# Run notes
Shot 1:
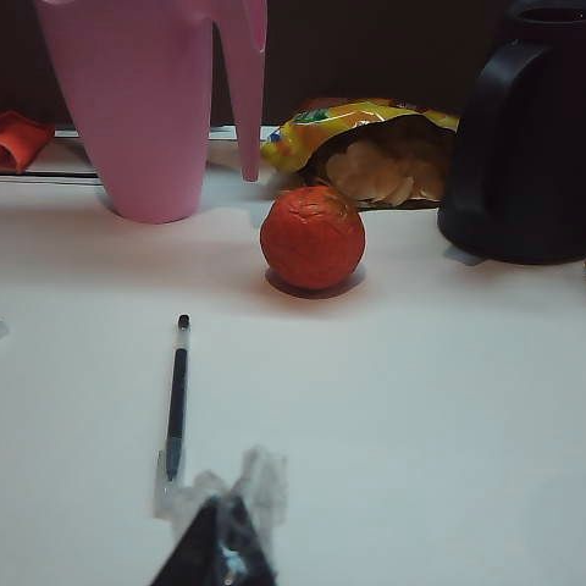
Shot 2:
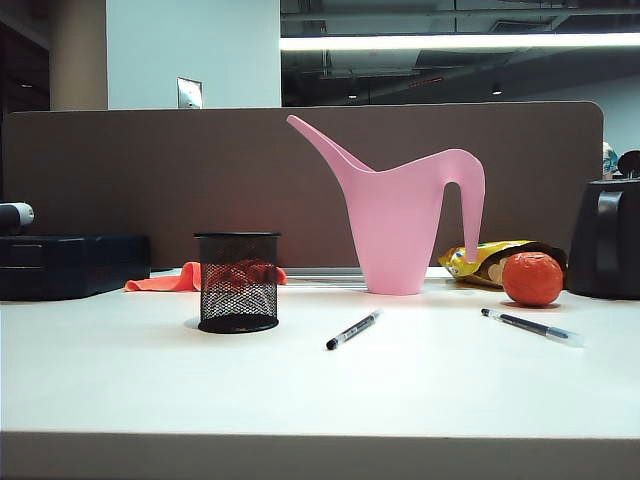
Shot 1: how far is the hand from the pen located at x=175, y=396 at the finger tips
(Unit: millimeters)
about 220 millimetres
